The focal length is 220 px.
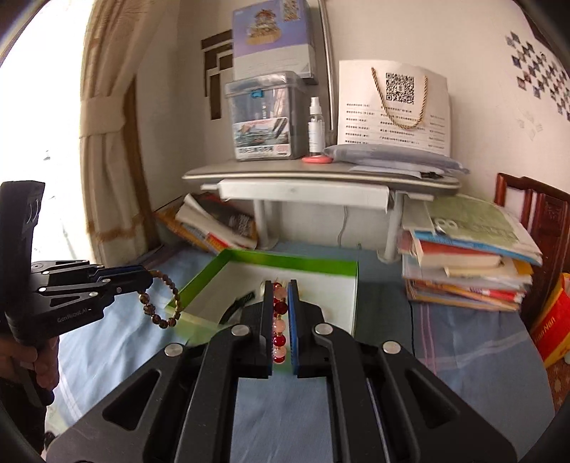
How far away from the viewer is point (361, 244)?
23.16 inches

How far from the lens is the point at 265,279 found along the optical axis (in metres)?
0.437

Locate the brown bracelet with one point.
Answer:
(160, 303)

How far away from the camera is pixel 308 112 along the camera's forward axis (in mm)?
387

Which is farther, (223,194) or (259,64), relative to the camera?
(259,64)

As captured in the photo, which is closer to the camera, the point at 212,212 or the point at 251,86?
the point at 251,86

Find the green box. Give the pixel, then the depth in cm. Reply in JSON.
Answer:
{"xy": [292, 263], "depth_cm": 42.1}

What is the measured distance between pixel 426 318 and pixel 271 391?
0.284m

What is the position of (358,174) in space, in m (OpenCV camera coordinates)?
(0.100, -0.074, 0.265)

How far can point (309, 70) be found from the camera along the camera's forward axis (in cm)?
37.7

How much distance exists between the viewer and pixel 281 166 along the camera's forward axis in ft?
1.114

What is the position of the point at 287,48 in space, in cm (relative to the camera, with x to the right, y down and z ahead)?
(1.3, -40.8, 36.3)

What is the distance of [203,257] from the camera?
1.816ft

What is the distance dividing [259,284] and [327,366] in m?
0.379

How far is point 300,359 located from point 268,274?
1.249ft

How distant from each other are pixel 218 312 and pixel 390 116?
479mm

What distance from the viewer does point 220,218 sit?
22.11 inches

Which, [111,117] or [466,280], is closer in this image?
[466,280]

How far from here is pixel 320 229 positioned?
0.614 metres
